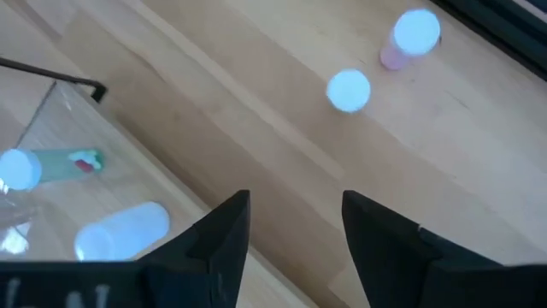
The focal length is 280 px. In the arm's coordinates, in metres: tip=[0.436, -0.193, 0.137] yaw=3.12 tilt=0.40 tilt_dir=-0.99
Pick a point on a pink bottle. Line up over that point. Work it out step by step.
Pink bottle: at (410, 39)
Going straight down, the gripper lands at: (322, 167)
Gap right in the image: about 0.058 m
Gap up in the image: about 0.085 m
Image right, in the arm's axes = (cos(yaw), sin(yaw)) = (cos(3.12), sin(3.12)) = (-1.000, 0.022)
Image up, in the arm's axes = (-sin(yaw), cos(yaw)) = (-0.022, -1.000)
Move = gap right * image right + gap up * image up = 0.058 * (-1.000, 0.022) + 0.085 * (-0.022, -1.000) = (-0.060, -0.084) m
Goal = tip + move = (0.436, -0.193) + (-0.060, -0.084) = (0.376, -0.277) m
Length of the move = sqrt((-0.060)^2 + (-0.084)^2) = 0.103 m
Lined up already (within 0.02 m)? 0.103 >= 0.02, so no
